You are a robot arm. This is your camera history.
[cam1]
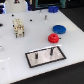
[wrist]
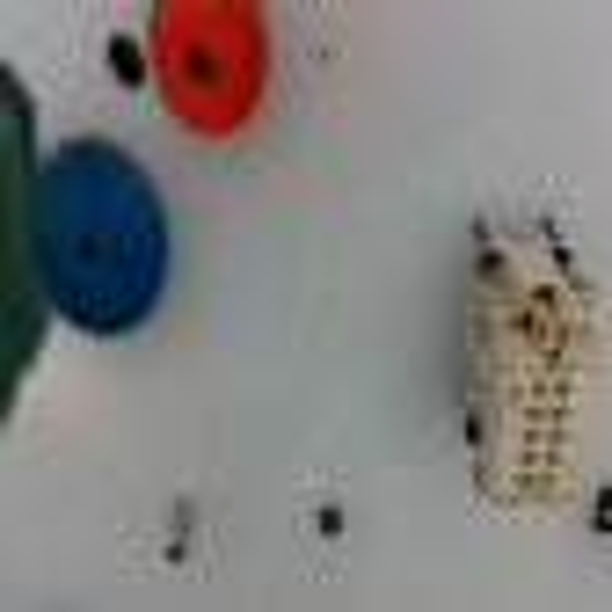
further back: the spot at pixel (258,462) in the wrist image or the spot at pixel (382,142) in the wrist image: the spot at pixel (258,462) in the wrist image
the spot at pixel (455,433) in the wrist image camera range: 10.8 inches
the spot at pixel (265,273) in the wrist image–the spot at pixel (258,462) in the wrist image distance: 4.3 inches
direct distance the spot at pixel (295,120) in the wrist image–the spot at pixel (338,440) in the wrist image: 6.4 inches
